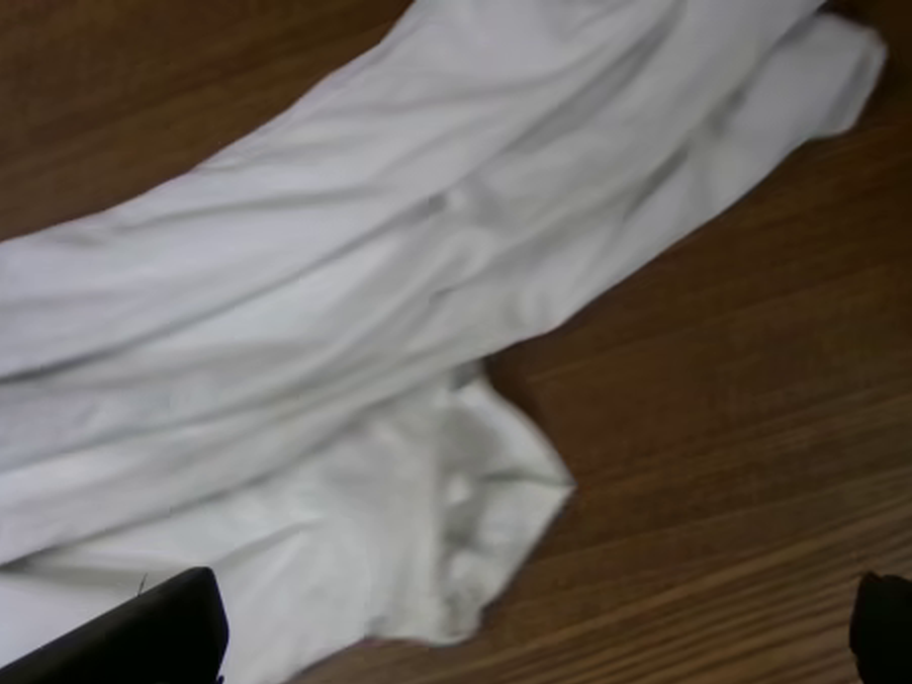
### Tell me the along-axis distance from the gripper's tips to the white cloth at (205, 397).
About 164 mm

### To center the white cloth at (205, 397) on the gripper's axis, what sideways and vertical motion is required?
Left: 143 mm, down: 53 mm

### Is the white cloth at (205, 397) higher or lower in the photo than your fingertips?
Higher

